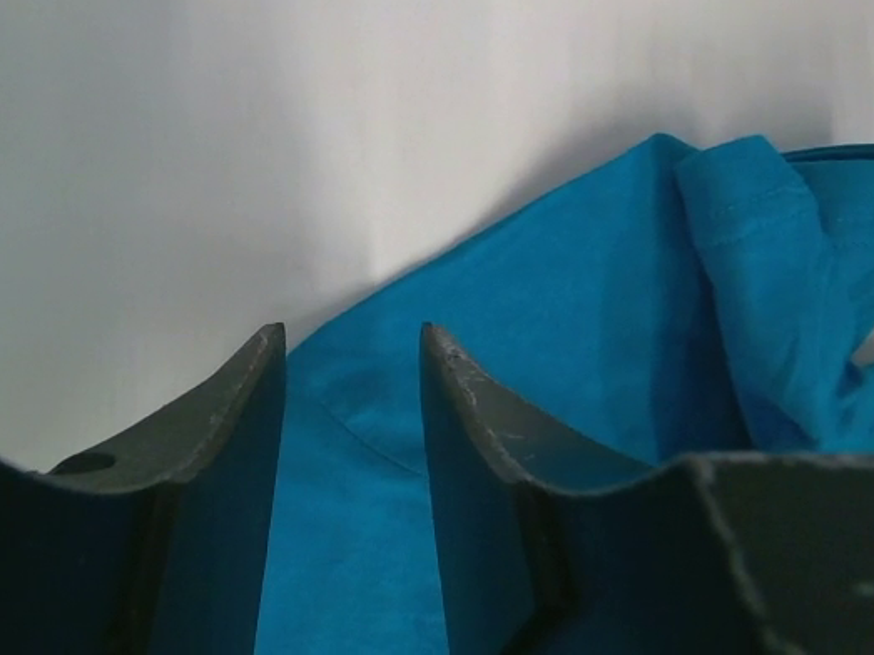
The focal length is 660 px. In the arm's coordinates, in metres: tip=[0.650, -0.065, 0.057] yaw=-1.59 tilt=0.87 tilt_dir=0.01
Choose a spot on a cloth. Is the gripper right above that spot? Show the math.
Cloth: at (682, 299)
Where the gripper would land: (357, 322)
Gap right in the image ≈ 0.089 m
Gap up in the image ≈ 0.005 m
Image right, in the arm's axes = (cos(yaw), sin(yaw)) = (cos(-1.59), sin(-1.59)) = (-0.019, -1.000)
Image up, in the arm's axes = (-sin(yaw), cos(yaw)) = (1.000, -0.019)
Move = gap right * image right + gap up * image up = 0.089 * (-0.019, -1.000) + 0.005 * (1.000, -0.019) = (0.003, -0.089) m
Goal = tip + move = (0.650, -0.065) + (0.003, -0.089) = (0.653, -0.154) m
Distance to move = sqrt(0.003^2 + (-0.089)^2) = 0.089 m
Lined up (within 0.02 m)? 0.089 >= 0.02, so no
